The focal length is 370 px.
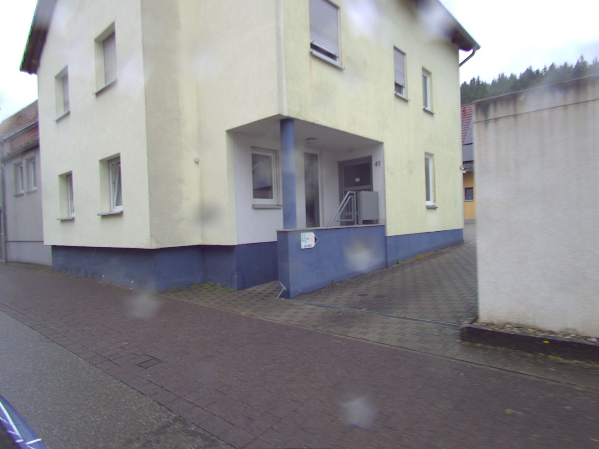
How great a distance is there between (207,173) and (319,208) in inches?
124

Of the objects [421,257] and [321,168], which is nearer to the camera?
[321,168]

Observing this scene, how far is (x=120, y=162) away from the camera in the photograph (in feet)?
28.2

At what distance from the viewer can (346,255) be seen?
7.86m

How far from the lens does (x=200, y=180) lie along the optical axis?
8003 mm

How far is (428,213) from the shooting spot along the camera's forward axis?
432 inches

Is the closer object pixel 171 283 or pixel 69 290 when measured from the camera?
pixel 171 283

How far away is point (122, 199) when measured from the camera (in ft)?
30.1

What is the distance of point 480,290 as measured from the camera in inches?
250

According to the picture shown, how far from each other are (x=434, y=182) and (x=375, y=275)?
451 centimetres

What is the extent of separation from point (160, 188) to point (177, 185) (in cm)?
39

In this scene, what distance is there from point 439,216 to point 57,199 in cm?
1146

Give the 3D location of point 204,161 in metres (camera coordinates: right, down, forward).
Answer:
(-2.00, -1.30, 7.90)

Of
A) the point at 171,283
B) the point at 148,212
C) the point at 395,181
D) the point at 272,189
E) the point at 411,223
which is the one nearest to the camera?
the point at 148,212

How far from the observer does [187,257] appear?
798 cm

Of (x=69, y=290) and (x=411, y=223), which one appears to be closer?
(x=69, y=290)

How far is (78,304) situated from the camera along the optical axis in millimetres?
9565

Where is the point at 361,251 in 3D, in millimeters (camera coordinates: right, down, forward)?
(1398, 584, 8338)

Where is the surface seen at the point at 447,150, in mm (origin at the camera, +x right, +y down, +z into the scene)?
(4859, -2353, 12261)

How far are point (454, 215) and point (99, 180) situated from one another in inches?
419

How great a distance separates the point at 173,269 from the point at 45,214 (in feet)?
28.5

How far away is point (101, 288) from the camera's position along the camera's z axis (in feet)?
28.6

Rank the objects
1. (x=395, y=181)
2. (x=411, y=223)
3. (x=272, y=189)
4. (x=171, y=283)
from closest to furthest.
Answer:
(x=171, y=283) < (x=272, y=189) < (x=395, y=181) < (x=411, y=223)
